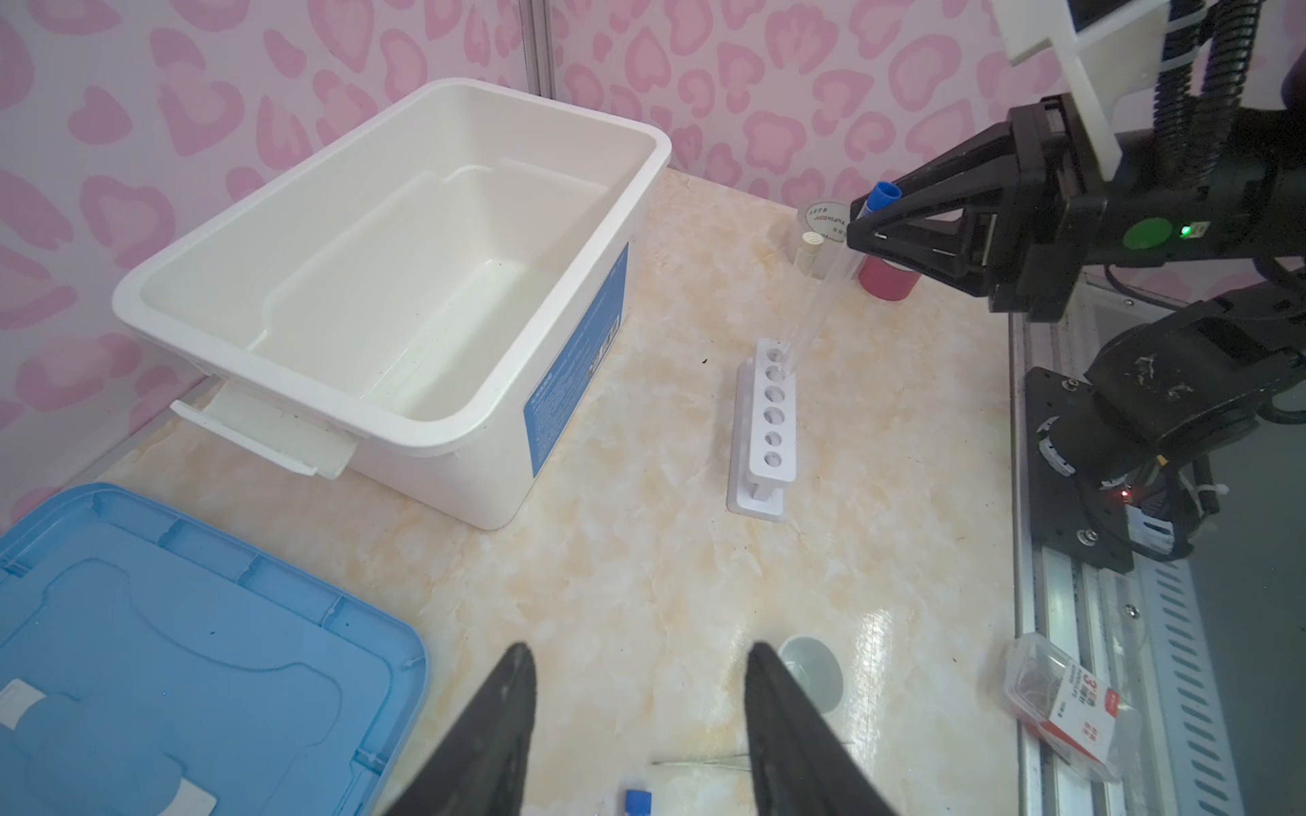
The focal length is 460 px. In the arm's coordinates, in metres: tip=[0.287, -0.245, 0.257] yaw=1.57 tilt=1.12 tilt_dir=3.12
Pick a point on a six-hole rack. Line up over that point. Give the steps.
Six-hole rack: pixel (769, 425)
Spot straight below the gripper: (615, 743)
Error right in the image ~ 0.124 m
Error up in the image ~ 0.201 m
Image right, in the arm's axes = (cos(yaw), sin(yaw)) = (cos(1.57), sin(1.57)) = (0.001, 1.000)
Image up, in the arm's axes = (-sin(yaw), cos(yaw)) = (-1.000, 0.001)
Move = error right * image right + error up * image up = 0.124 * (0.001, 1.000) + 0.201 * (-1.000, 0.001) = (-0.201, 0.124) m
Goal = tip + move = (0.287, -0.245) + (-0.201, 0.124) = (0.086, -0.121) m
Distance to move = sqrt((-0.201)**2 + 0.124**2) = 0.236 m
Already lined up (within 0.02 m)? 0.236 >= 0.02, so no
